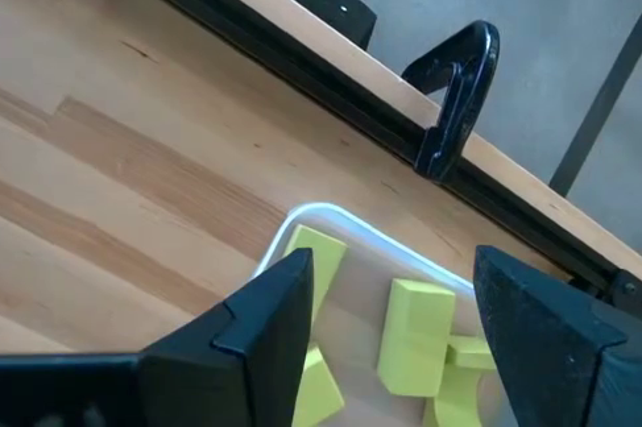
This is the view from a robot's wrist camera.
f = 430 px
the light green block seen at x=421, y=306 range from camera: 24.9 cm
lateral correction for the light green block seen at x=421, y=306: right by 2.7 cm
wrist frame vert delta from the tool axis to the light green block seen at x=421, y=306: down by 9.5 cm
